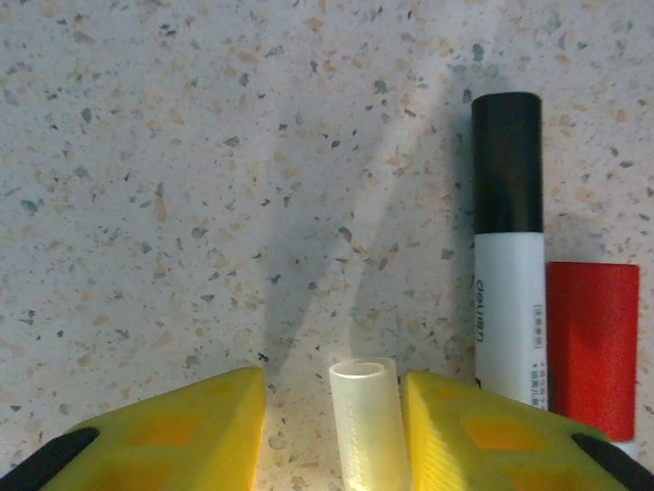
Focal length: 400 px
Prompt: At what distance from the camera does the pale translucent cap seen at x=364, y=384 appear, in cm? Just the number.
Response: 8.6

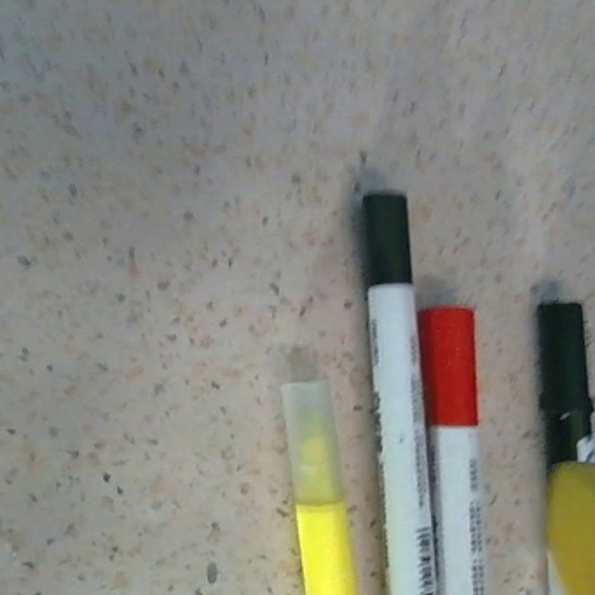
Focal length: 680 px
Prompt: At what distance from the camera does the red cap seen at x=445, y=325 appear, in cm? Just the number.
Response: 21.9

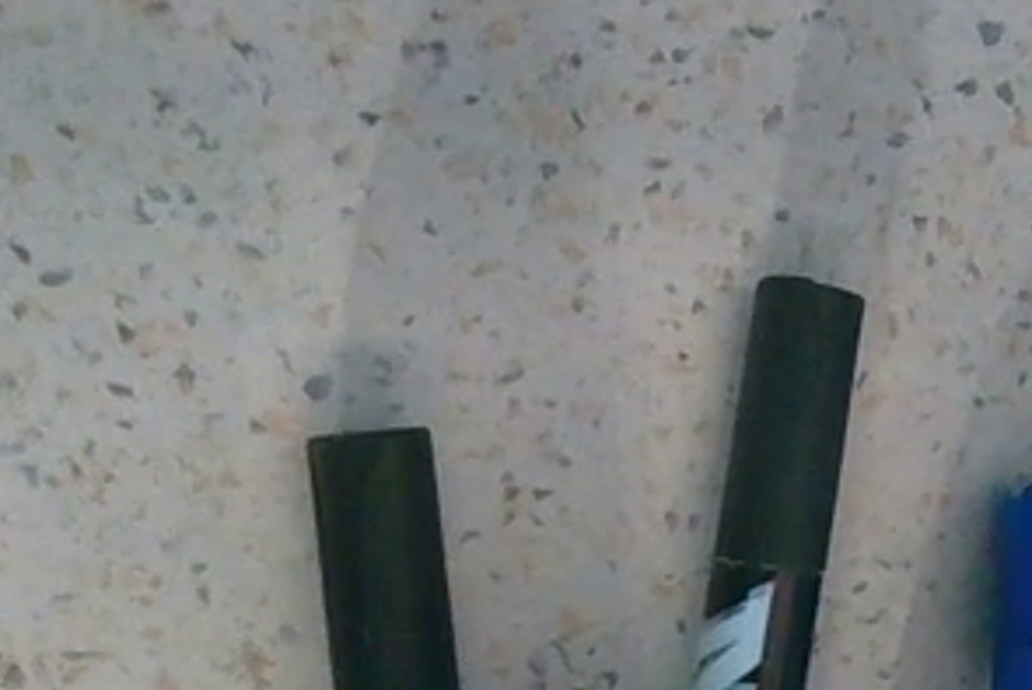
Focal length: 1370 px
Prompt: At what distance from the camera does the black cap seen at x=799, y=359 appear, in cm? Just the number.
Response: 17.7

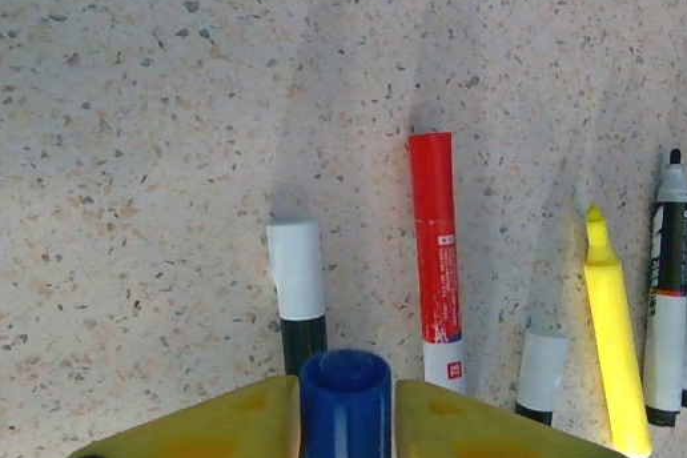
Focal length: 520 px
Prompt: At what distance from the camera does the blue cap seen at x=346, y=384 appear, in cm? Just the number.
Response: 8.9

